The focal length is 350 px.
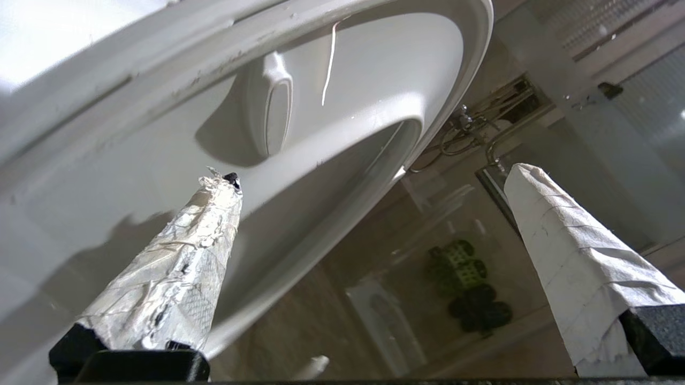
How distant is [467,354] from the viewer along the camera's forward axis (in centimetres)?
153.8

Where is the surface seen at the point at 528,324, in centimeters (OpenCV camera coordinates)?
(77.6, 54.3, 145.6)

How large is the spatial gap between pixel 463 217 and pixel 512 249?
0.241m

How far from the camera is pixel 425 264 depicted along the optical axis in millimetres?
1580

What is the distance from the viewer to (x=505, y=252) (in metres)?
1.480

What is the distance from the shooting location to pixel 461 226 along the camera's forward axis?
5.035 ft

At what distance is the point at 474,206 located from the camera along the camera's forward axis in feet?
4.949

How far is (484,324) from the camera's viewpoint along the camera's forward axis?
1.505m

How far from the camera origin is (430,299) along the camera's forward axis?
157.2 centimetres

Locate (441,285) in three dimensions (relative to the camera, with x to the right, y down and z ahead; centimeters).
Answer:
(43.6, 40.0, 155.9)

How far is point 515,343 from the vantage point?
1471mm

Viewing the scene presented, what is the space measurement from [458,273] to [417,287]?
192 mm

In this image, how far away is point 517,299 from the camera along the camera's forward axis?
146.5 centimetres

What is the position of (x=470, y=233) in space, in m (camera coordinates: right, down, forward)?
(0.554, 0.164, 1.522)
